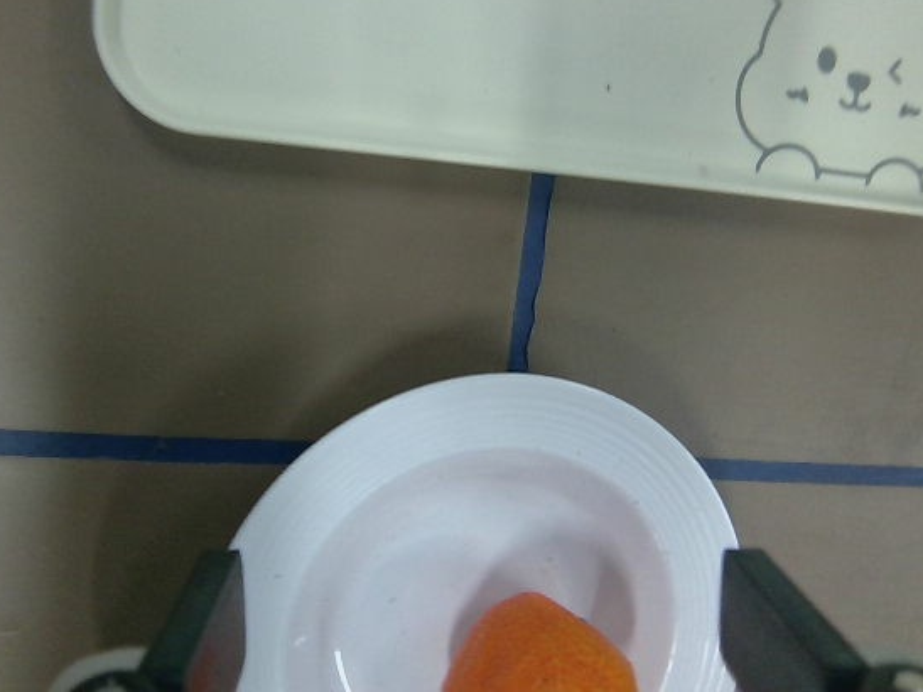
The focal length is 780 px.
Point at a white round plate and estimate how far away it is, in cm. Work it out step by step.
Pixel: (468, 493)
Endpoints: (237, 533), (733, 533)
Size in the image = 733 - 237 = 496 px
Real size ~ 21.3 cm
Depth = focal length * real size / size in the image = 780 * 21.3 / 496 = 33.5 cm
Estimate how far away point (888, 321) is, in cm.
38.1
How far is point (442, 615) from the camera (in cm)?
33.8
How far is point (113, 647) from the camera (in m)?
0.316
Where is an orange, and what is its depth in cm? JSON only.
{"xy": [528, 645], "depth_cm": 31.4}
